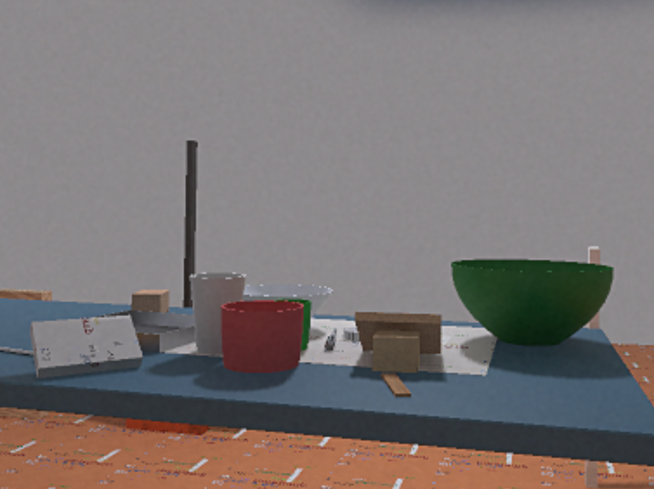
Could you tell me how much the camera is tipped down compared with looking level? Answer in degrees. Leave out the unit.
3

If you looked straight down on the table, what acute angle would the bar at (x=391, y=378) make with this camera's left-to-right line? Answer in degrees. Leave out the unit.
85

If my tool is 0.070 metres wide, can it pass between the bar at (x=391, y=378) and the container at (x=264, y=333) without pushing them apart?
Yep

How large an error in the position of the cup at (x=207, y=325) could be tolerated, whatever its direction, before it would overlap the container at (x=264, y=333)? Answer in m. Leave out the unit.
0.019

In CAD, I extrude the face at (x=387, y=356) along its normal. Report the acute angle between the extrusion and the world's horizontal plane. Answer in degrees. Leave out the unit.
0

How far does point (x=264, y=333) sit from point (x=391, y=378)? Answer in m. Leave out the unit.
0.162

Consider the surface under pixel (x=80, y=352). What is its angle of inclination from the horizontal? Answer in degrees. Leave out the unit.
35

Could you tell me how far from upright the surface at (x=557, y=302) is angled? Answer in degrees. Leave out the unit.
24

